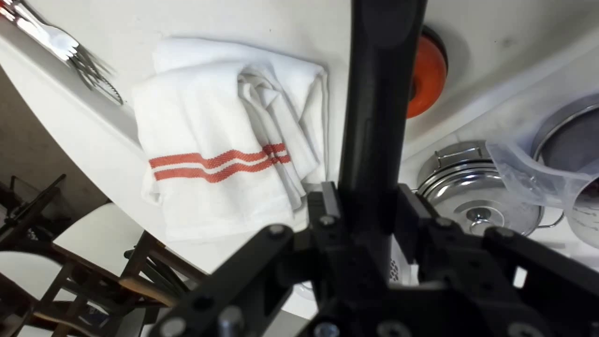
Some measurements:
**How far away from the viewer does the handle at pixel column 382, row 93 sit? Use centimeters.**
Approximately 14.1 cm.

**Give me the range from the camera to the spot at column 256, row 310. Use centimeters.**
Roughly 9.8 cm.

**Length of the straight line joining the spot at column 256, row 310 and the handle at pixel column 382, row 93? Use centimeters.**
Estimated: 9.5 cm.

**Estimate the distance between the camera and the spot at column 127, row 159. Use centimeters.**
The spot at column 127, row 159 sits about 40.8 cm away.

